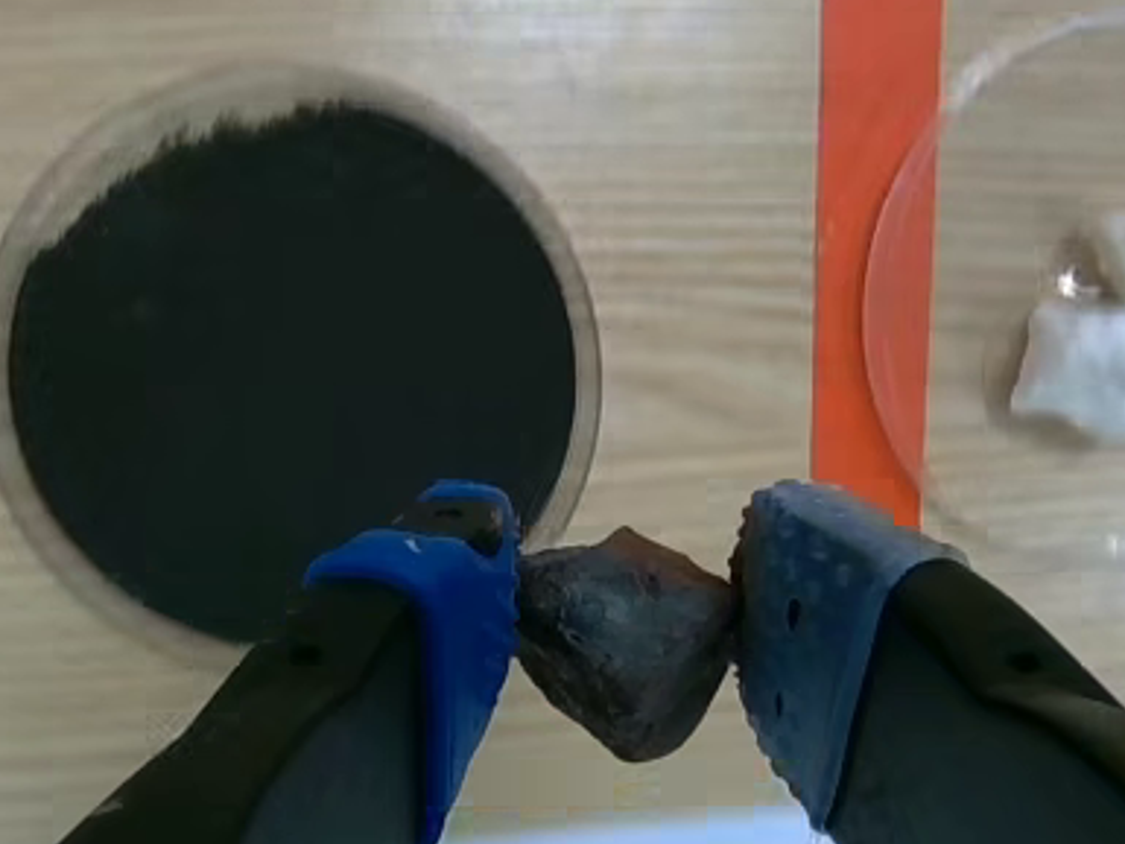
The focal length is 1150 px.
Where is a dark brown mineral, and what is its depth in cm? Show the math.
Position in the image: (620, 646)
Edge pixels: (572, 718), (660, 543)
Size in the image = sqrt((660 - 572)**2 + (718 - 543)**2) = 196 px
Physical size ~ 2.5 cm
Depth = focal length * physical size / size in the image = 1150 * 2.5 / 196 = 14.7 cm
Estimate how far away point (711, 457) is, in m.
0.19
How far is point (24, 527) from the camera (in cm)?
17.6
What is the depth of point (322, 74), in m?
0.17
